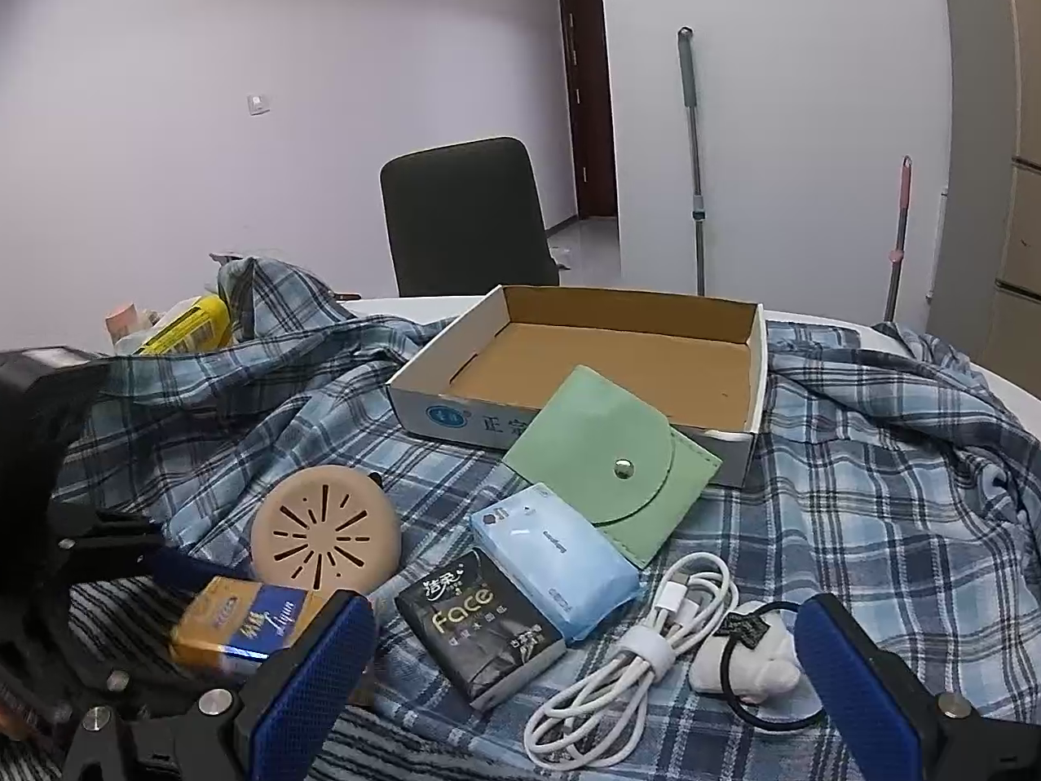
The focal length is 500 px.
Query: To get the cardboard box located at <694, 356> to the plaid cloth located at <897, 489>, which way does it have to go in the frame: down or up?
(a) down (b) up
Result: a
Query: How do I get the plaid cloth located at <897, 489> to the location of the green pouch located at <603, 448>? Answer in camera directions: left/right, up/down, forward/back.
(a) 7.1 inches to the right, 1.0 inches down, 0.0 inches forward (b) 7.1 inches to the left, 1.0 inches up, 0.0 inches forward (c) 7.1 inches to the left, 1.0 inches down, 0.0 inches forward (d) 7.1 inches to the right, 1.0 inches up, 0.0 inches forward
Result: b
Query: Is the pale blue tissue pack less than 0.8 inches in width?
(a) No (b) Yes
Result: a
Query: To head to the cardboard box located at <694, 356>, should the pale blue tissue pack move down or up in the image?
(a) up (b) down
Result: a
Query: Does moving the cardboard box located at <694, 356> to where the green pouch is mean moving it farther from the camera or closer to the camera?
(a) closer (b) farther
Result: a
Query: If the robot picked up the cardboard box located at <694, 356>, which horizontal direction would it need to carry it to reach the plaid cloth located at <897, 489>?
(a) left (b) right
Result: b
